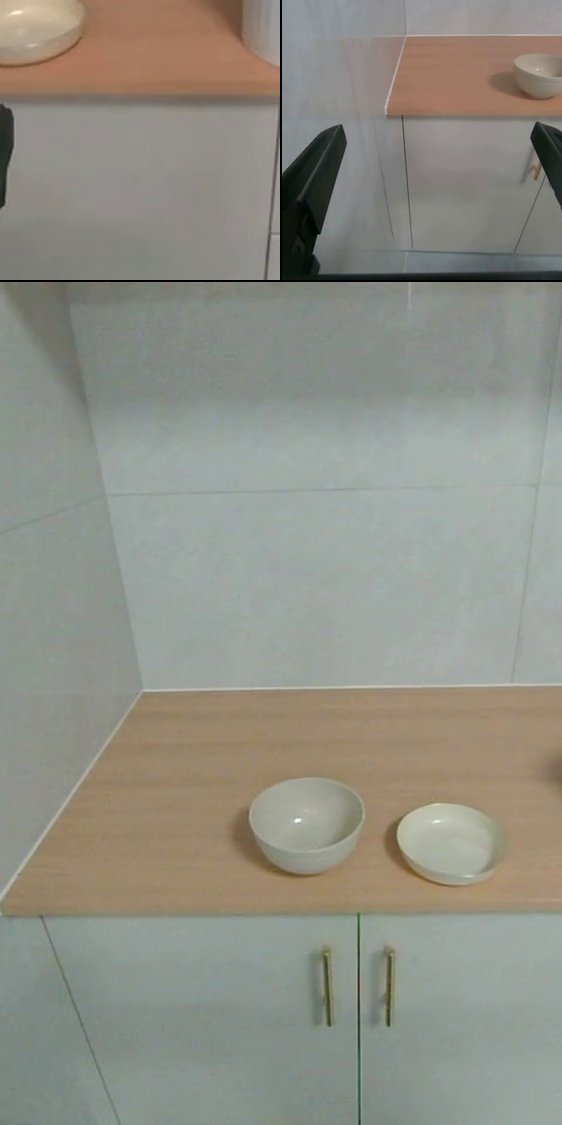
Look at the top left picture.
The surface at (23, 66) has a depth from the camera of 56.9 centimetres.
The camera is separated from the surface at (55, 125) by 59.4 centimetres.
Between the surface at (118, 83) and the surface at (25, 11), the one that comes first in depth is the surface at (118, 83).
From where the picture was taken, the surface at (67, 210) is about 67.5 centimetres away.
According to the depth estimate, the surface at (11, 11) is 64.3 centimetres from the camera.
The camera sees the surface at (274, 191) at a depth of 61.7 centimetres.
